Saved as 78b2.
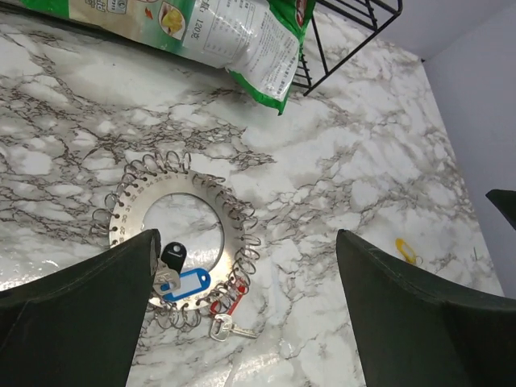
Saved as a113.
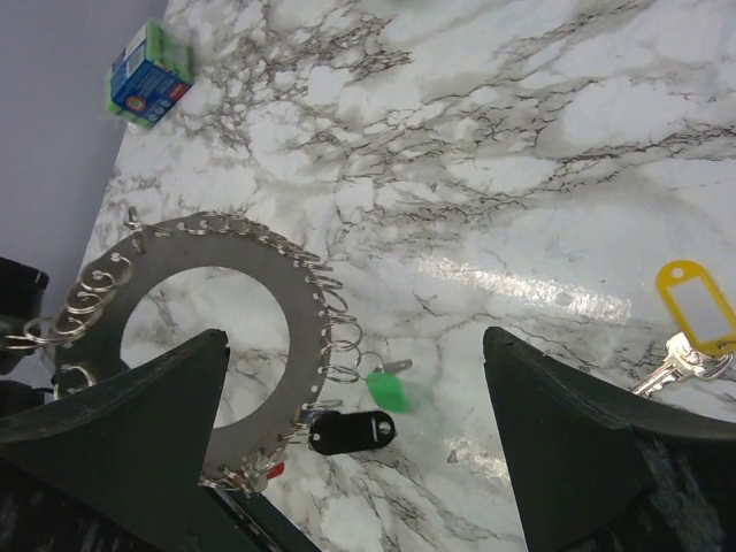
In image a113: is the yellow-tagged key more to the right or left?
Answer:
right
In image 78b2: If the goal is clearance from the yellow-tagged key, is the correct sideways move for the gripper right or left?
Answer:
left
